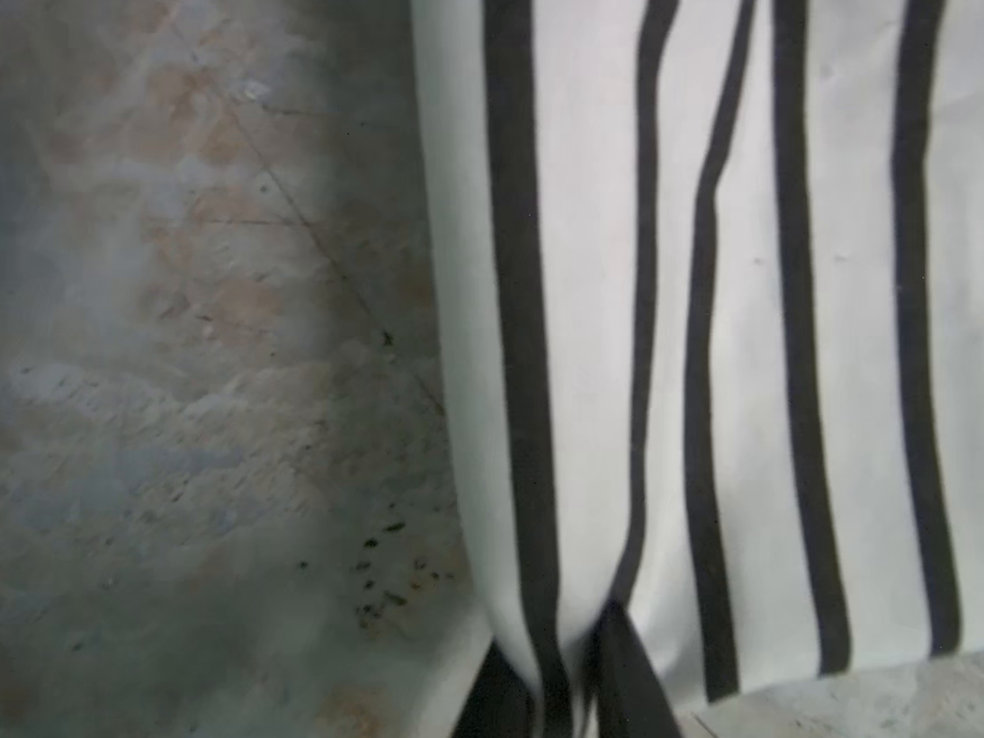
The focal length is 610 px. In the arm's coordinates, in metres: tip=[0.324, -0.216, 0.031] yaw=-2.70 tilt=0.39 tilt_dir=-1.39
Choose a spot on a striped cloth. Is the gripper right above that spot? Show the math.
Striped cloth: at (928, 51)
Spot straight below the gripper: (557, 633)
Offset right in the picture ≈ 0.057 m
Offset up in the picture ≈ 0.084 m
Picture right, in the arm's axes = (cos(yaw), sin(yaw)) = (cos(-2.70), sin(-2.70)) = (-0.904, -0.427)
Picture up, in the arm's axes = (-sin(yaw), cos(yaw)) = (0.427, -0.904)
Move = offset right × picture right + offset up × picture up = 0.057 × (-0.904, -0.427) + 0.084 × (0.427, -0.904) = (-0.016, -0.100) m
Goal = tip + move = (0.324, -0.216) + (-0.016, -0.100) = (0.308, -0.316) m
Length of the move = √((-0.016)² + (-0.100)²) = 0.101 m
Lined up (within 0.02 m)? 0.101 ≥ 0.02, so no
